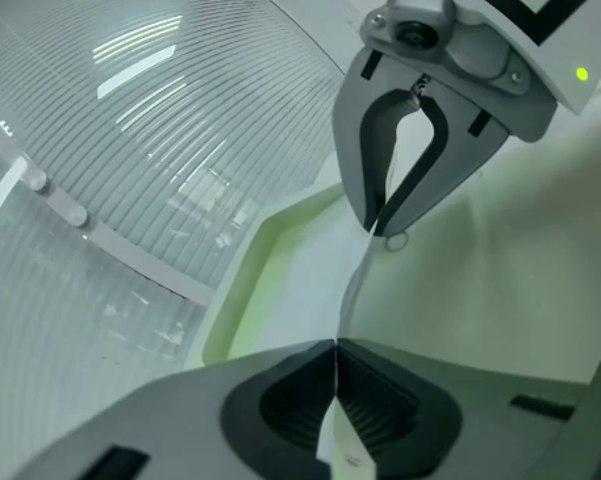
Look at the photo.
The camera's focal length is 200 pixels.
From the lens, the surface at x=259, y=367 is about 6.9 centimetres away.
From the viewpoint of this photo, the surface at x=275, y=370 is 6.7 centimetres away.
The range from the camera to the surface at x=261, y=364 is 7.2 centimetres.
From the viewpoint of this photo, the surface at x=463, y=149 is 7.9 centimetres away.
